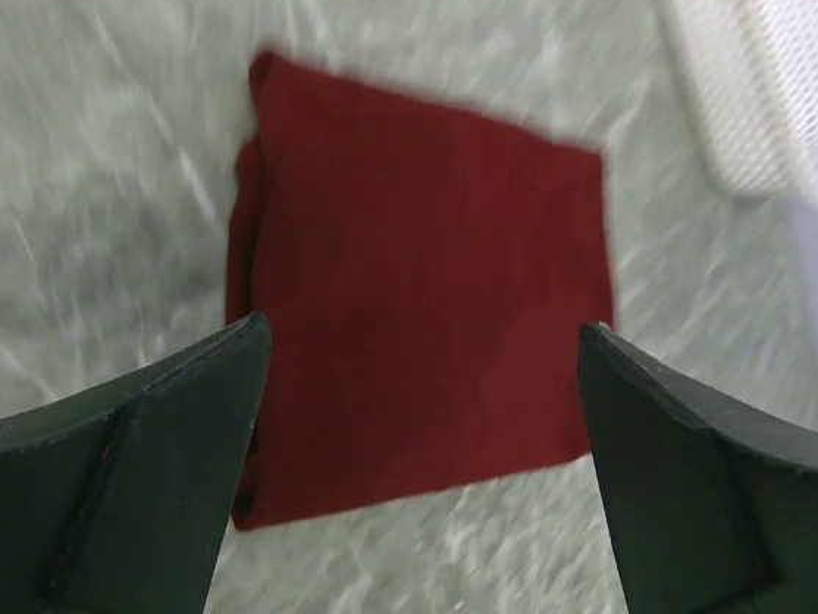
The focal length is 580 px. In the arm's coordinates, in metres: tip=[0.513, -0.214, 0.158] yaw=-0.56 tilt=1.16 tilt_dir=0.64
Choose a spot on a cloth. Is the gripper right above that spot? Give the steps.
Cloth: at (419, 243)
Spot straight below the gripper: (233, 338)
Gap right in the image ≈ 0.096 m
Gap up in the image ≈ 0.054 m
Image right, in the arm's axes = (cos(yaw), sin(yaw)) = (cos(-0.56), sin(-0.56)) = (0.847, -0.531)
Image up, in the arm's axes = (-sin(yaw), cos(yaw)) = (0.531, 0.847)
Move = gap right × image right + gap up × image up = 0.096 × (0.847, -0.531) + 0.054 × (0.531, 0.847) = (0.110, -0.005) m
Target = tip + move = (0.513, -0.214) + (0.110, -0.005) = (0.623, -0.219) m
Length of the move = √(0.110² + (-0.005)²) = 0.110 m
Lined up (within 0.02 m)? 0.110 ≥ 0.02, so no
